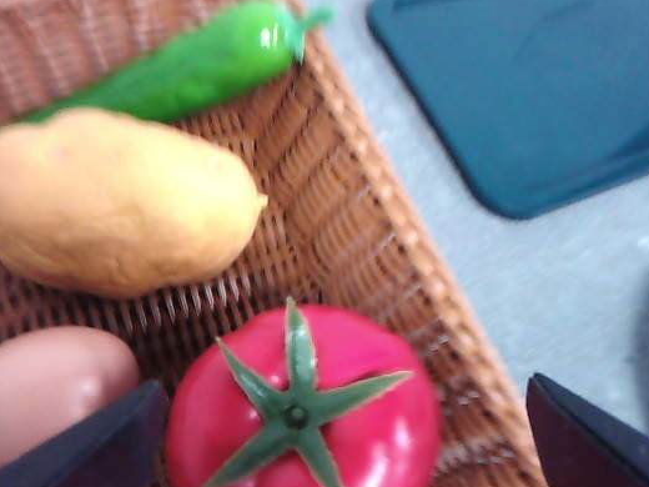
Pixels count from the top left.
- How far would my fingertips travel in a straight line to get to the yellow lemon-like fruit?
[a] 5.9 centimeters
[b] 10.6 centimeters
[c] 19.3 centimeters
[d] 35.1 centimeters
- b
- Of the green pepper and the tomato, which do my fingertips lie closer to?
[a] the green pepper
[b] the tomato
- b
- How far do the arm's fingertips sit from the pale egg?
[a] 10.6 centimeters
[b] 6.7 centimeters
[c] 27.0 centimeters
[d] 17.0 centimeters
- a
